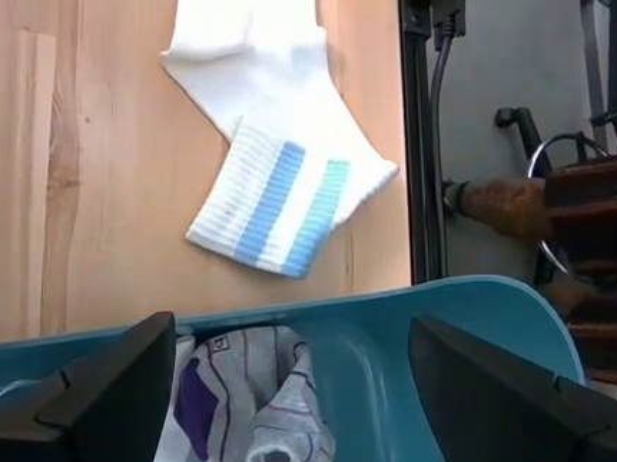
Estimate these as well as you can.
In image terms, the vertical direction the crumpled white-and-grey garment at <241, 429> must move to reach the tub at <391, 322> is up.
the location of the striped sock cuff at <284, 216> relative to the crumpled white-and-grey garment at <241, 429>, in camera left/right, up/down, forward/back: 1.0 inches right, 4.5 inches up and 1.3 inches forward
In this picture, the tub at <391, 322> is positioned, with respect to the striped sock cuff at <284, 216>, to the right.
